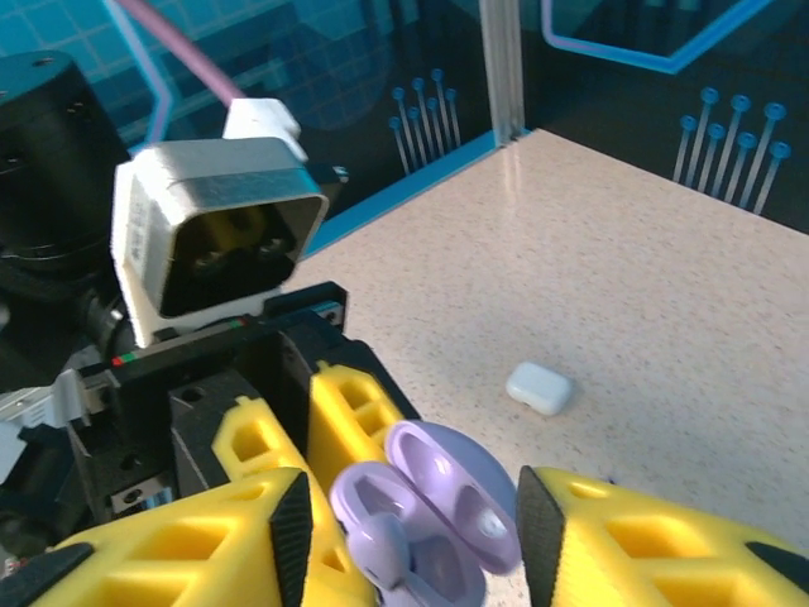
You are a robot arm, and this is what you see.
### Would you need to slide right to line up with the small white rounded case seen at [540, 387]?
Yes.

### Compute the distance along the gripper's forward axis from the finger tips to the small white rounded case seen at [540, 387]. Roughly is fine. Don't use digits.
Three hundred twenty-five millimetres.

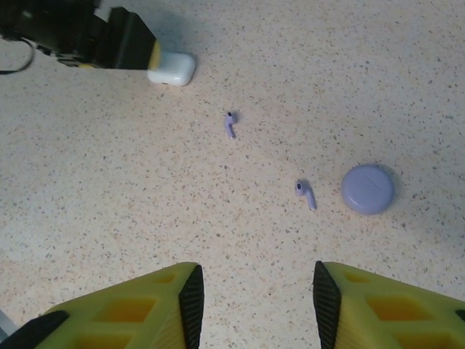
### Would you need to slide right to line up with the lavender disc seen at [367, 188]?
Yes.

### Compute the distance along the gripper's forward axis from the finger tips to the lavender disc seen at [367, 188]. Roughly is fine. Don't use digits.
One hundred ninety-one millimetres.

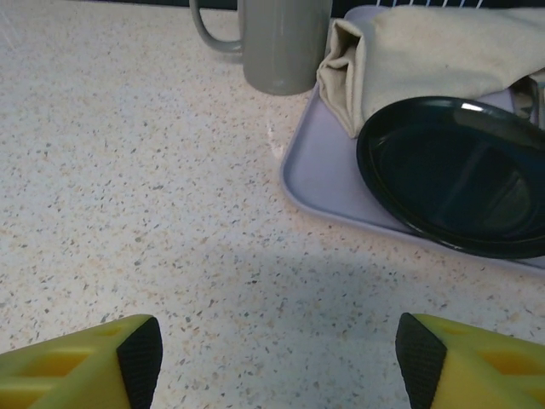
### Would you need to slide right to line up with the folded cloth seen at [426, 51]?
Yes.

### Compute the distance along the gripper's forward axis from the finger tips to the dark plate seen at [459, 175]. Roughly is fine. Don't use digits.
One hundred fifty millimetres.

